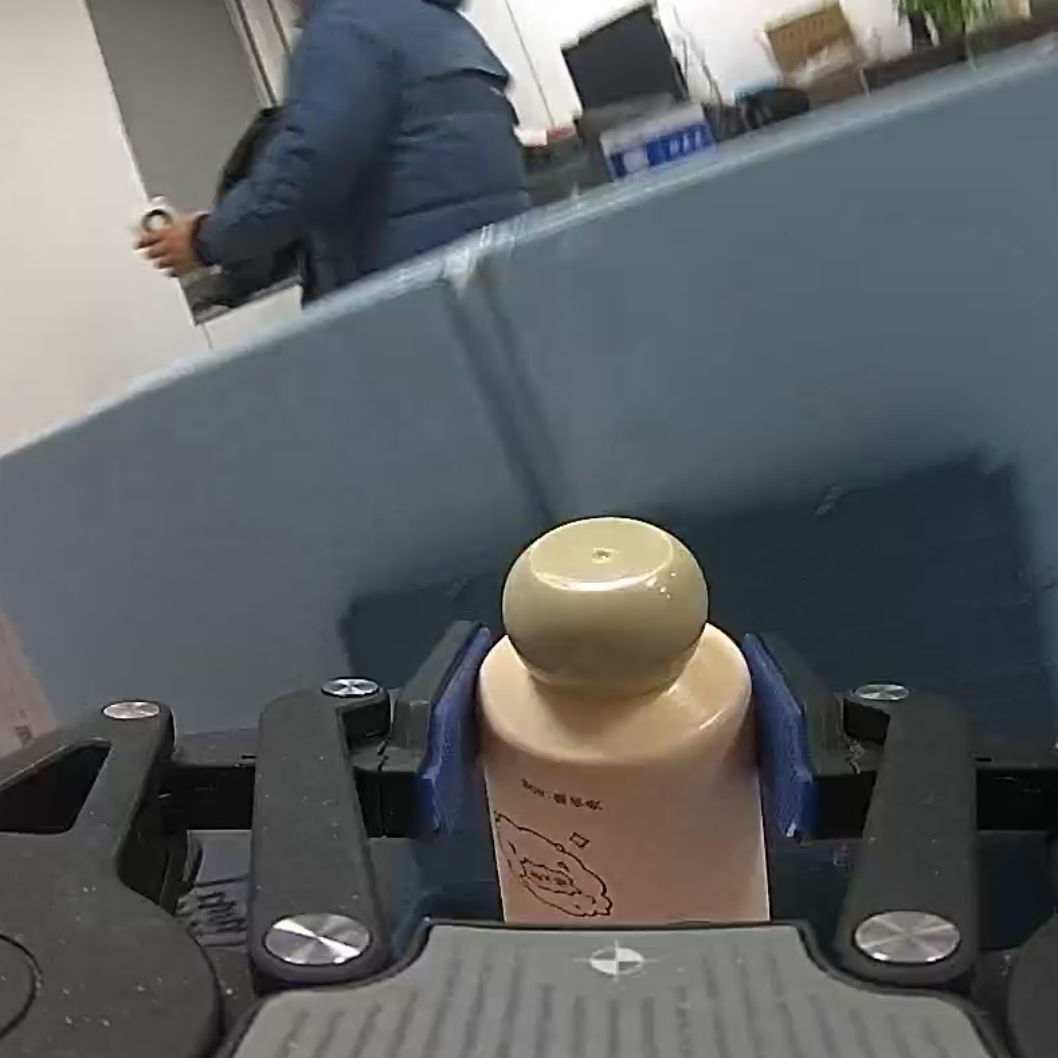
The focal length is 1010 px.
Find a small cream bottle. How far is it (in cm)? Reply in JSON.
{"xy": [623, 780], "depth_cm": 10.8}
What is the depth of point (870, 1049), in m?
0.047
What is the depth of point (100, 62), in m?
2.771
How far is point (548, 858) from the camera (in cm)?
11.3
